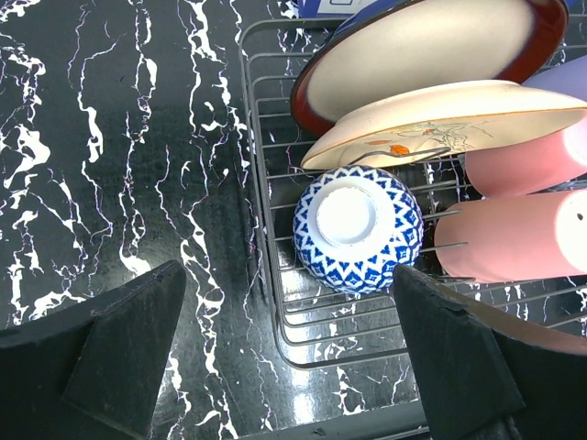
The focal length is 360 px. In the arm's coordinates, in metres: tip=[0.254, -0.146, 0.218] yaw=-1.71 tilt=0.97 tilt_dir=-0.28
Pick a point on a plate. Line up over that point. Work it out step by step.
Plate: at (490, 114)
Going straight down, the gripper lands at: (248, 262)
Error right in the image ≈ 0.106 m
Error up in the image ≈ 0.080 m
Image right, in the arm's axes = (cos(yaw), sin(yaw)) = (cos(-1.71), sin(-1.71)) = (-0.139, -0.990)
Image up, in the arm's axes = (-sin(yaw), cos(yaw)) = (0.990, -0.139)
Move = error right × image right + error up × image up = 0.106 × (-0.139, -0.990) + 0.080 × (0.990, -0.139) = (0.064, -0.116) m
Goal = tip + move = (0.254, -0.146) + (0.064, -0.116) = (0.318, -0.262) m
Distance to move = √(0.064² + (-0.116)²) = 0.132 m
Already lined up (within 0.02 m)? 0.132 ≥ 0.02, so no
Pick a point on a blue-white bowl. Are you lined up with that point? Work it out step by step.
Blue-white bowl: at (358, 217)
Going straight down, the gripper lands at: (248, 262)
Error right in the image ≈ 0.073 m
Error up in the image ≈ 0.035 m
Image right, in the arm's axes = (cos(yaw), sin(yaw)) = (cos(-1.71), sin(-1.71)) = (-0.139, -0.990)
Image up, in the arm's axes = (-sin(yaw), cos(yaw)) = (0.990, -0.139)
Move = error right × image right + error up × image up = 0.073 × (-0.139, -0.990) + 0.035 × (0.990, -0.139) = (0.025, -0.077) m
Goal = tip + move = (0.254, -0.146) + (0.025, -0.077) = (0.279, -0.223) m
Distance to move = √(0.025² + (-0.077)²) = 0.081 m
Lined up (within 0.02 m)? 0.081 ≥ 0.02, so no
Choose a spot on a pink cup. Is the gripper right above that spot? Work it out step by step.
Pink cup: at (526, 237)
Going straight down, the gripper lands at: (248, 262)
Error right in the image ≈ 0.197 m
Error up in the image ≈ 0.022 m
Image right, in the arm's axes = (cos(yaw), sin(yaw)) = (cos(-1.71), sin(-1.71)) = (-0.139, -0.990)
Image up, in the arm's axes = (-sin(yaw), cos(yaw)) = (0.990, -0.139)
Move = error right × image right + error up × image up = 0.197 × (-0.139, -0.990) + 0.022 × (0.990, -0.139) = (-0.006, -0.198) m
Goal = tip + move = (0.254, -0.146) + (-0.006, -0.198) = (0.248, -0.344) m
Distance to move = √((-0.006)² + (-0.198)²) = 0.198 m
Lined up (within 0.02 m)? 0.198 ≥ 0.02, so no
